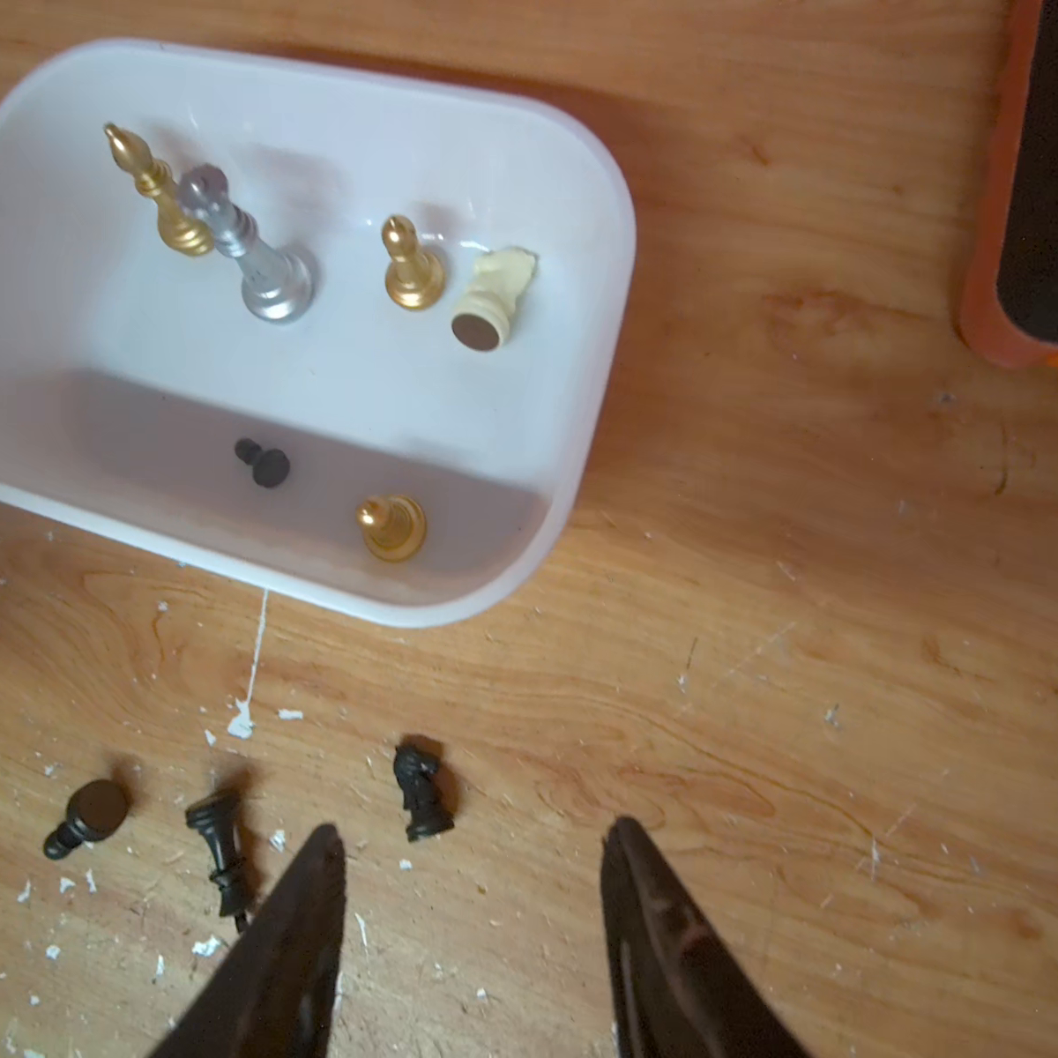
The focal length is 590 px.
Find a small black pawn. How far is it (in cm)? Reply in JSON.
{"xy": [265, 464], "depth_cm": 24.3}
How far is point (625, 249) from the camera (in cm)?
18.0
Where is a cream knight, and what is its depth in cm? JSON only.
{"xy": [493, 298], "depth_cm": 23.5}
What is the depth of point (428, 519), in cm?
24.2
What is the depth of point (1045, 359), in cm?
20.6
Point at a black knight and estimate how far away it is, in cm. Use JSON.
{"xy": [424, 792], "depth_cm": 21.6}
